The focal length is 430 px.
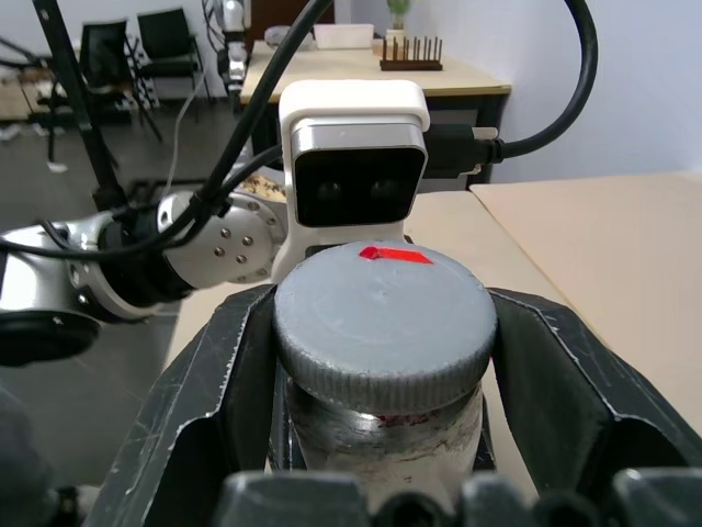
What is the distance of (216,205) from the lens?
6.89 inches

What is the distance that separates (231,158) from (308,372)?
10.2 centimetres

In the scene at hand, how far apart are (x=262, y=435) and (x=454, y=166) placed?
124mm

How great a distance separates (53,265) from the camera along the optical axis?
24.4 cm

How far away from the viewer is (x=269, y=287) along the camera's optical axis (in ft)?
0.325

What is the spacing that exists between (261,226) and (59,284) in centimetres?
12.1

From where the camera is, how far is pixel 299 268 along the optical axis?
0.106 metres

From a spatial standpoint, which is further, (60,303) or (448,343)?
(60,303)

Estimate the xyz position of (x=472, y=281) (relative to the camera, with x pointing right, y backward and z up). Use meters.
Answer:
(0.029, -0.099, -0.004)

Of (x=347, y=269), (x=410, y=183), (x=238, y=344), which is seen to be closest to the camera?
(x=238, y=344)

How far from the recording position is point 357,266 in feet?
0.344

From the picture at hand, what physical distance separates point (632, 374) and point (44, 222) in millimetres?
289

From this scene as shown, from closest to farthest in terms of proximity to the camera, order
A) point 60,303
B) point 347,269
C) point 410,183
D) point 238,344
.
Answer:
point 238,344 < point 347,269 < point 410,183 < point 60,303

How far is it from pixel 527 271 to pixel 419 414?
1.478ft

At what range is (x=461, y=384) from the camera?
79 millimetres

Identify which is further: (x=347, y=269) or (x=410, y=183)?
(x=410, y=183)

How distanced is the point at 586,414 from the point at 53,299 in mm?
266

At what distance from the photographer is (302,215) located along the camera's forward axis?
0.504 feet

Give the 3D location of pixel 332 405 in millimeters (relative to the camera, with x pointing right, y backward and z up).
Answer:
(-2, -81, -27)

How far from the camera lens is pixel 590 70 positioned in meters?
0.143

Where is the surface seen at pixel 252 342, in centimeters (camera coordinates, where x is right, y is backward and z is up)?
(-1.6, -7.5, -1.4)

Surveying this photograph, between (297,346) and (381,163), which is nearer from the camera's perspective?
(297,346)

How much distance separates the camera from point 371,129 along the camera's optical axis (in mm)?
131
